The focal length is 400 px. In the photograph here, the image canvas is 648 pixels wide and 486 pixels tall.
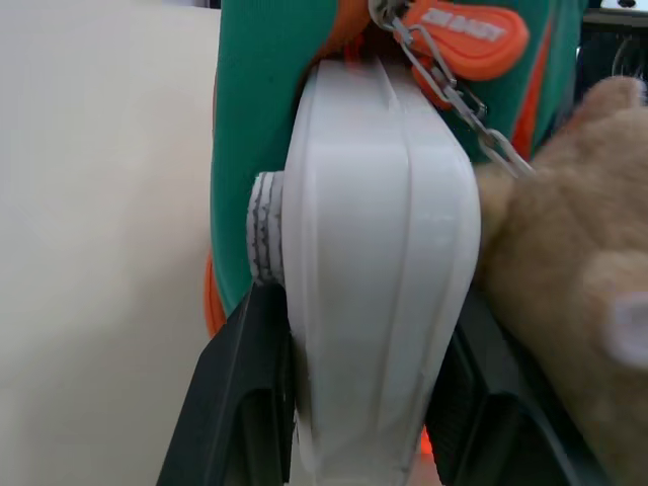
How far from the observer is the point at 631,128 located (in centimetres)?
6.6

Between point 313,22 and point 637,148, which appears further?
point 313,22

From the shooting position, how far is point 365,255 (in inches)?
2.23

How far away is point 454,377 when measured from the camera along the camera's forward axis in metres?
0.061

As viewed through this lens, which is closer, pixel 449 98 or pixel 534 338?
pixel 534 338

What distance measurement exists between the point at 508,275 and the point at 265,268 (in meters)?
0.042

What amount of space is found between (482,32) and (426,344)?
63 mm

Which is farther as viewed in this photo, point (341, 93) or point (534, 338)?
point (341, 93)

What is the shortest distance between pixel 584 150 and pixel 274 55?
0.066 meters

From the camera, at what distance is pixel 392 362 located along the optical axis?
6.3 centimetres

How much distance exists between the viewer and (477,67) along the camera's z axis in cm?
8.1

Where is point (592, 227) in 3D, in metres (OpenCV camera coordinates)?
(0.041, -0.003, 0.060)

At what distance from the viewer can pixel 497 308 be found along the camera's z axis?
0.069 m

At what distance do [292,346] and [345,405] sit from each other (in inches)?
0.57

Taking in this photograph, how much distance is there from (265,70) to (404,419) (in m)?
0.080

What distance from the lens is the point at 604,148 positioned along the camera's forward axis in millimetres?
66

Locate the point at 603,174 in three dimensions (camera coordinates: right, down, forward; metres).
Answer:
(0.045, -0.011, 0.064)

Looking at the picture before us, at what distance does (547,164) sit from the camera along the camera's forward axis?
7.1cm

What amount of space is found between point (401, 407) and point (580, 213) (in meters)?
0.043

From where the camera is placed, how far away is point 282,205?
2.51 inches

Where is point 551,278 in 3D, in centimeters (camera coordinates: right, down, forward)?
(3.5, 0.5, 6.1)
